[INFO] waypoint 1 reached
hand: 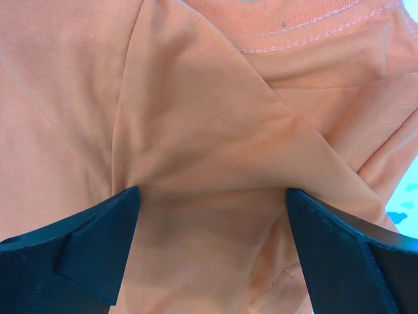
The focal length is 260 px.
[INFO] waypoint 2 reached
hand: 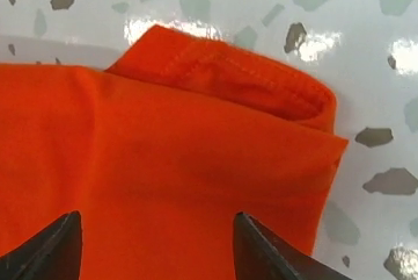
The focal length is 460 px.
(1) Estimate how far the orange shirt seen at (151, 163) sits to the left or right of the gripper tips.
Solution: Left: 0.2 centimetres.
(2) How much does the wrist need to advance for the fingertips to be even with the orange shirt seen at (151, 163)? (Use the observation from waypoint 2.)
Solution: 4.2 centimetres.
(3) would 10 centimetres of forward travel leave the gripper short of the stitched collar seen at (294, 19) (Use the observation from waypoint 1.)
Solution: No.
